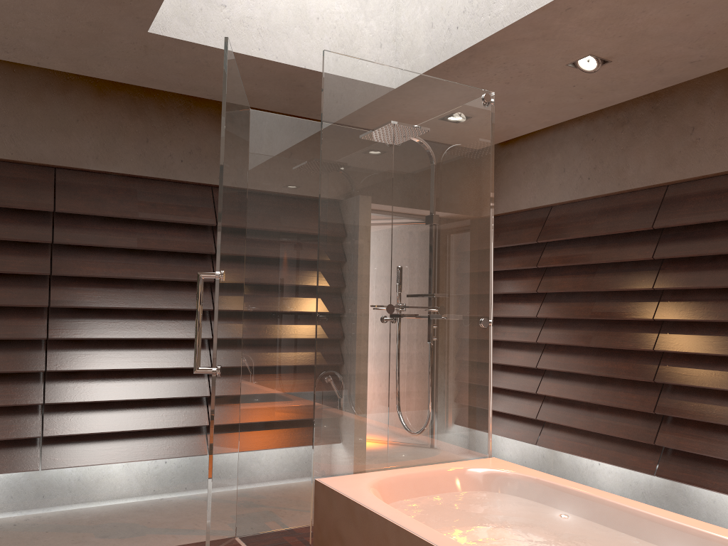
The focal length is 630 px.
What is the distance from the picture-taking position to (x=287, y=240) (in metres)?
3.39

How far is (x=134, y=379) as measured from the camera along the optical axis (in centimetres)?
399

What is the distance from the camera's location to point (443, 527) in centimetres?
215

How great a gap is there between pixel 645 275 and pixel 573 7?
6.28 feet

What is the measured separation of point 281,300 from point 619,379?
2358 millimetres

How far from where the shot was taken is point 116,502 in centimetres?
393

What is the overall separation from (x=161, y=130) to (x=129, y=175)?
0.37m

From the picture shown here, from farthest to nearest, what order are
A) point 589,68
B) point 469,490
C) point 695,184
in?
point 695,184
point 589,68
point 469,490

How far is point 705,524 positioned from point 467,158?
171 cm

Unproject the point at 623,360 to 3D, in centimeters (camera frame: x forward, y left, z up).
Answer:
(412, -170, -57)

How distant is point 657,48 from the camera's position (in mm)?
3169

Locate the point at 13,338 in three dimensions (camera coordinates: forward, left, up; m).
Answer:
(3.61, 2.01, -0.37)

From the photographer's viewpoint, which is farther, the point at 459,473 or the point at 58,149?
the point at 58,149

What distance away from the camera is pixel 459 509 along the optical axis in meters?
2.36

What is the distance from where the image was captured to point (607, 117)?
4358 millimetres

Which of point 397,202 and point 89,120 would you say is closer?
point 397,202

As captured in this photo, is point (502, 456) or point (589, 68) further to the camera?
point (502, 456)

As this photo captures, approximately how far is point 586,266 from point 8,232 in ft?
12.3

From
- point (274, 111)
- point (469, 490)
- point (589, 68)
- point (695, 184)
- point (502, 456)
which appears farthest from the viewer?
point (502, 456)

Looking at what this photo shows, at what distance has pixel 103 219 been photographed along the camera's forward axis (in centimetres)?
397

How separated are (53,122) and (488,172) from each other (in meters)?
2.67

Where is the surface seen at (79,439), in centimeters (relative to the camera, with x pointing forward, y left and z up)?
(383, 172, -101)

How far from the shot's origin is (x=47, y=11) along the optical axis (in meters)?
2.92
